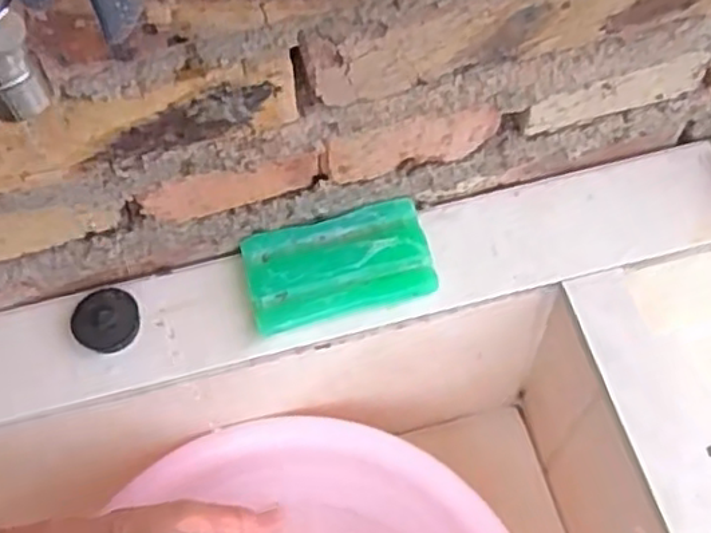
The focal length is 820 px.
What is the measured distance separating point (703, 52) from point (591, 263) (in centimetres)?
12.6

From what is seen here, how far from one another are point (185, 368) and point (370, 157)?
0.155 meters

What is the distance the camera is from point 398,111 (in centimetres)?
41.2

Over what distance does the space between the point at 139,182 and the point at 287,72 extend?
0.097 meters

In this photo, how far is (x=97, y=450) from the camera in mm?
496

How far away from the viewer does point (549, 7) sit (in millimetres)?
374

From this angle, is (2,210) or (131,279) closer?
(2,210)

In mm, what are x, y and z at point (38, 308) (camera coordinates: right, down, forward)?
(-186, 25, 477)

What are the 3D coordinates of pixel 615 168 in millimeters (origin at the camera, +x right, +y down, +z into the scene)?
(159, -60, 505)

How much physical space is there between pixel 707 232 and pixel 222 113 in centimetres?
28.8

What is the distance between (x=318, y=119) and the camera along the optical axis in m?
0.400

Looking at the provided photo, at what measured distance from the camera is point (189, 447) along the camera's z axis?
0.512 meters

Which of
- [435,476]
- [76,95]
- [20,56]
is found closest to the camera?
[20,56]

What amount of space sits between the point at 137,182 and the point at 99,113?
5.5cm

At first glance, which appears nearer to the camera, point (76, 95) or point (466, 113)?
point (76, 95)

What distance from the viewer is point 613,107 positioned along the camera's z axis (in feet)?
1.529

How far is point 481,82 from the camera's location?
409 mm

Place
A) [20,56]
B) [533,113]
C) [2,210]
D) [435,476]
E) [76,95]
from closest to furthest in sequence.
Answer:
[20,56], [76,95], [2,210], [533,113], [435,476]

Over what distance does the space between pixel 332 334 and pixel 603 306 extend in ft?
0.503

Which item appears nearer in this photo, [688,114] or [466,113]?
[466,113]

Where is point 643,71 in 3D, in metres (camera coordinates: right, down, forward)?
(0.153, -0.103, 0.439)

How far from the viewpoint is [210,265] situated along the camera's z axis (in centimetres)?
48.1

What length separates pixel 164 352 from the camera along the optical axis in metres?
0.457
